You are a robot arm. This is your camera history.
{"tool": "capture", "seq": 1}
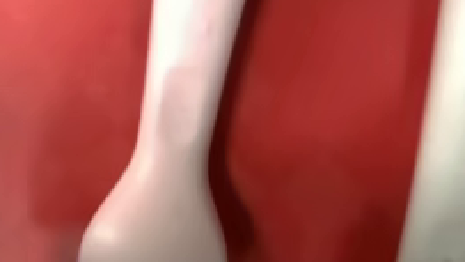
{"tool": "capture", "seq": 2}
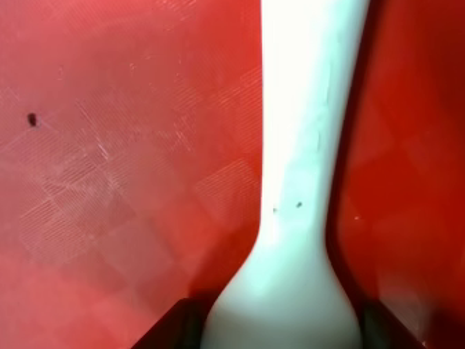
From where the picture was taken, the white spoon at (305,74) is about 0.07 m away.
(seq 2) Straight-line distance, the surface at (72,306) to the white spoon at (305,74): 0.07 m.
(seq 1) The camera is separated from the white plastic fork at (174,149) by 0.10 m.
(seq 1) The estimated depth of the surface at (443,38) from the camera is 0.09 m.
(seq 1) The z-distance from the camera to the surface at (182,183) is 0.10 m.
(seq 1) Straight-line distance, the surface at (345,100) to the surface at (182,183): 0.03 m.
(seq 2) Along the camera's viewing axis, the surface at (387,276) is 0.09 m out.
